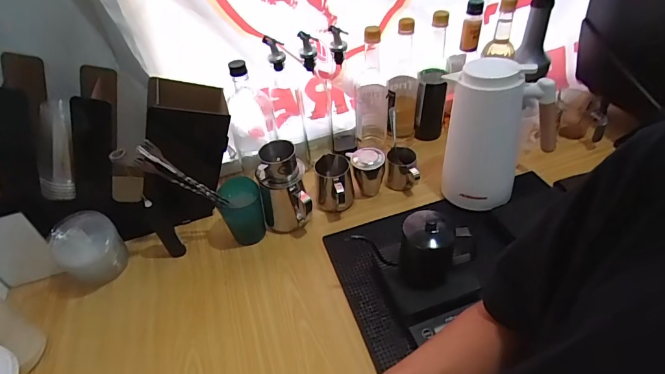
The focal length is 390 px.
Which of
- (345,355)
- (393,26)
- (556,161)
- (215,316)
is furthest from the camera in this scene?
(556,161)

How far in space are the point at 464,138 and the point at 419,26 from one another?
0.234 meters

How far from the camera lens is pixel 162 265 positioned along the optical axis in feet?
2.265

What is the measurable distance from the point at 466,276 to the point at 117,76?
2.117ft

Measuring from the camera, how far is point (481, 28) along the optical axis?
76.5cm

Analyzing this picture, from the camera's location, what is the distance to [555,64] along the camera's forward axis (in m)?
0.924

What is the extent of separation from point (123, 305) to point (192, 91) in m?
0.380

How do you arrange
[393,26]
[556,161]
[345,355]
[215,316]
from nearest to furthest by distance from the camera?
[345,355] → [215,316] → [393,26] → [556,161]

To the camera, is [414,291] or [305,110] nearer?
[414,291]

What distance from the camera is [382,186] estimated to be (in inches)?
30.97

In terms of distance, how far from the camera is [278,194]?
0.676m

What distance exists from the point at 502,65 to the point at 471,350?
445 millimetres

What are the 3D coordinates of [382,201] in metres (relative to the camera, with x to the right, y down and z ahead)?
(0.098, 0.028, 0.749)

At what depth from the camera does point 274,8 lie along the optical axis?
2.284ft

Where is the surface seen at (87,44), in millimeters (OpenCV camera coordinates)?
(-381, -222, 600)

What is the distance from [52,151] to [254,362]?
450 mm

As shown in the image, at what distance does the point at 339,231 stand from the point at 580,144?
0.554 meters

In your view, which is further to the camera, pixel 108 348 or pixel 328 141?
pixel 328 141

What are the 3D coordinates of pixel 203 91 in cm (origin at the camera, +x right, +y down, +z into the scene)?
(-23.4, -17.3, 70.1)

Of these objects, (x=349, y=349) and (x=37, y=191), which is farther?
(x=37, y=191)

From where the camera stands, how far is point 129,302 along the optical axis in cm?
63.4

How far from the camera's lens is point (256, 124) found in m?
0.764

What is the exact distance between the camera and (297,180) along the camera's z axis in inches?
26.81
